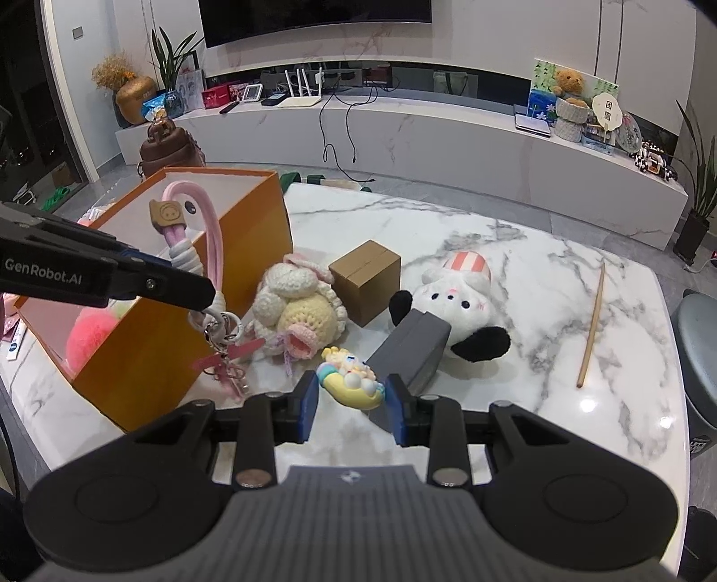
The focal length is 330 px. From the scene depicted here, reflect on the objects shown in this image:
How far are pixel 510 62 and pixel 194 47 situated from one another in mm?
1724

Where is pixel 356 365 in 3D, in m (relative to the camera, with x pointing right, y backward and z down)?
(0.001, -0.142, 0.028)

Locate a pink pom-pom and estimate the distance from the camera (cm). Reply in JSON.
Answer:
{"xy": [90, 336], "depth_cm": 26.5}

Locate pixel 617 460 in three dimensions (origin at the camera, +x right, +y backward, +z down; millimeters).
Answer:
(56, -49, 34)

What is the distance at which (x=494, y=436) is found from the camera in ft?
0.254

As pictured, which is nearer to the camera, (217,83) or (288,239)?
(288,239)

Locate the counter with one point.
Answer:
[515,223]

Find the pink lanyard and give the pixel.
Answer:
(210, 233)

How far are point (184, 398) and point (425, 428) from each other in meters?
0.279

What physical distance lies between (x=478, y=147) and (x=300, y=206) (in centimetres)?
96.5

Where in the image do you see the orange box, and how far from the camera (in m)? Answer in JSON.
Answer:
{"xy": [251, 233], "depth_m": 0.336}

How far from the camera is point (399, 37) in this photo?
1117 mm

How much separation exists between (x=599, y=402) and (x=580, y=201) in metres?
1.190

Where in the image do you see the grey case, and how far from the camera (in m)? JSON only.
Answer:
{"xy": [410, 347], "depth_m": 0.232}

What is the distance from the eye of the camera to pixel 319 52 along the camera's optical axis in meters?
1.289

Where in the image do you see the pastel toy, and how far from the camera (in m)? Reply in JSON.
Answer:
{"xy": [352, 378], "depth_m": 0.135}

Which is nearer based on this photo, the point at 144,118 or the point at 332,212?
the point at 332,212

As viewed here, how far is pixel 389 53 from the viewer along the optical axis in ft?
3.930

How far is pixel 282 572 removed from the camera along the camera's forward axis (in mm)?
34

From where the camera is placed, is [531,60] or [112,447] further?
[531,60]

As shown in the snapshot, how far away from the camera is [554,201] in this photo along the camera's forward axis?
115.1cm

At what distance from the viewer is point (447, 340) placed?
249 mm

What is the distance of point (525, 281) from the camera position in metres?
0.370
